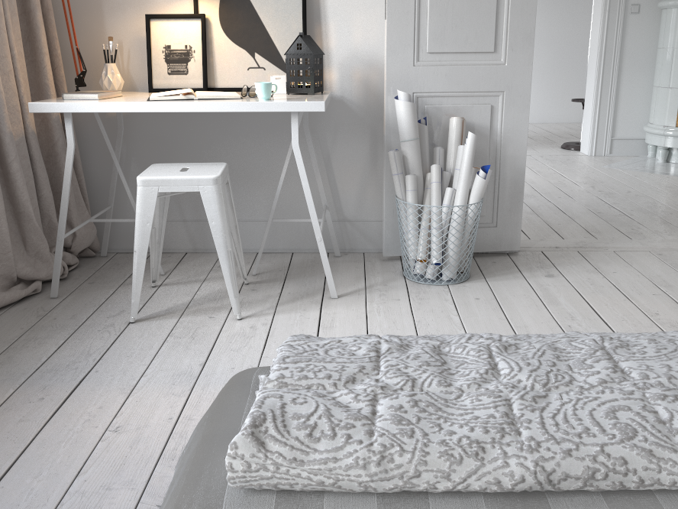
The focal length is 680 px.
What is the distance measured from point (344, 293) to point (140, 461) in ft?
4.17

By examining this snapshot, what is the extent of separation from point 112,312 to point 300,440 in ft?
6.85

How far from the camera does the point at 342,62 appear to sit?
10.0 ft

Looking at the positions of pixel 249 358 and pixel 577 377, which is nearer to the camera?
pixel 577 377

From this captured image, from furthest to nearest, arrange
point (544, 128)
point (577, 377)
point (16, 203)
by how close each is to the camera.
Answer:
point (544, 128)
point (16, 203)
point (577, 377)

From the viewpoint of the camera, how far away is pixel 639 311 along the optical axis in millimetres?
2562

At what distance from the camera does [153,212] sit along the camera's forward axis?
7.91ft

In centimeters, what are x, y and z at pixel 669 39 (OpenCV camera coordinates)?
(271, -176, 550)

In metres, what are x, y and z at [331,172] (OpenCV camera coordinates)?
(-0.03, -0.39, 3.21)

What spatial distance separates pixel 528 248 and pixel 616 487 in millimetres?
2809

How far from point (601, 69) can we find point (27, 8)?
15.9 feet

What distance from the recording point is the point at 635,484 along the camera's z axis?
2.09 ft

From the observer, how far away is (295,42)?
8.98 ft

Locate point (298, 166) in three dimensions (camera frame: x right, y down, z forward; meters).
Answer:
(-0.15, -0.33, 2.56)

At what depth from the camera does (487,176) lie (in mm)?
2785

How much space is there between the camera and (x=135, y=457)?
167cm

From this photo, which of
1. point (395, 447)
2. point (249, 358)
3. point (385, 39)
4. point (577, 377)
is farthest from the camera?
point (385, 39)

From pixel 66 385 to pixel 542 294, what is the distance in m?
1.80

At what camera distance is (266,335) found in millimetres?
2368

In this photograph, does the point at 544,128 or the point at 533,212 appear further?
the point at 544,128

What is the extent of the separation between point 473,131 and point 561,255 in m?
0.75

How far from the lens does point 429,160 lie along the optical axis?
2982mm

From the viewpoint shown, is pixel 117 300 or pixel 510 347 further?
pixel 117 300
